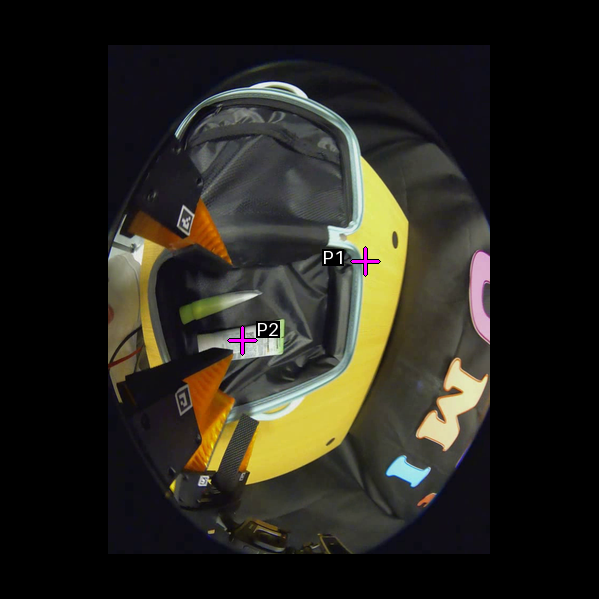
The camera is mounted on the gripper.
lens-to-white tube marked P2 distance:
8.2 inches
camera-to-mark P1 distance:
14.7 inches
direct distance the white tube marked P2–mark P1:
13.6 inches
